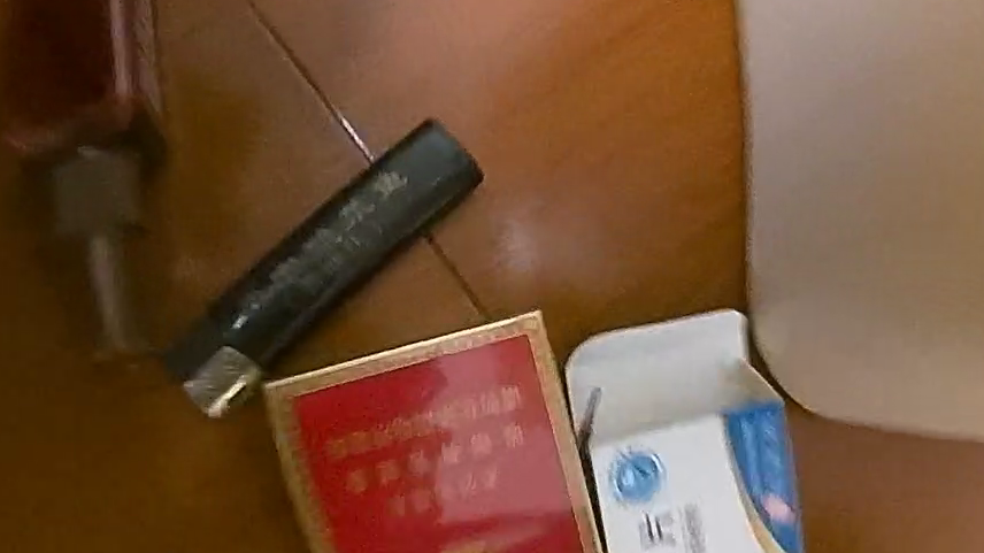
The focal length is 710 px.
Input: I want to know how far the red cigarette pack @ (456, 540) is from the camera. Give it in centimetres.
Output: 15.6 cm
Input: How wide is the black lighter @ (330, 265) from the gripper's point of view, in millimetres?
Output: 21 mm
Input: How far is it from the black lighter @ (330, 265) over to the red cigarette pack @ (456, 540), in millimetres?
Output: 68 mm
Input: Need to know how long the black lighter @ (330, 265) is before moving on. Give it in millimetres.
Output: 85 mm
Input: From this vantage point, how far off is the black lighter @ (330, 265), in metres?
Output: 0.156 m
